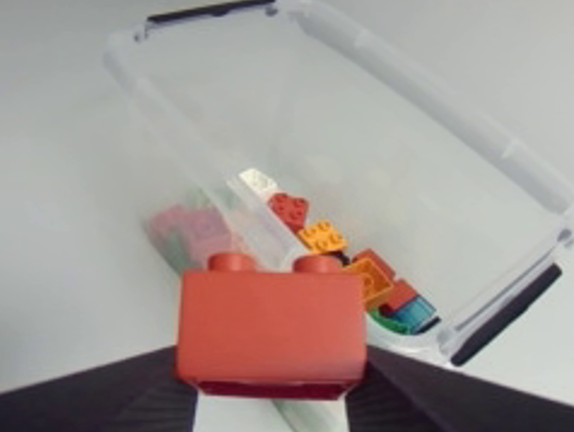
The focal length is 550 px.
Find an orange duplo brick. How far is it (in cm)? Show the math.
Pixel: (268, 339)
Opposite edges: (179, 325), (362, 325)
Size in the image = 362 − 179 = 183 px
Real size ≈ 3.1 cm
Depth = focal length × real size / size in the image = 550 × 3.1 / 183 = 9.3 cm
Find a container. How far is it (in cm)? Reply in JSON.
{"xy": [285, 107], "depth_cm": 47.5}
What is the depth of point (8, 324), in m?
0.371
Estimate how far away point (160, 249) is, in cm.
43.7
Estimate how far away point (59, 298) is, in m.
0.396
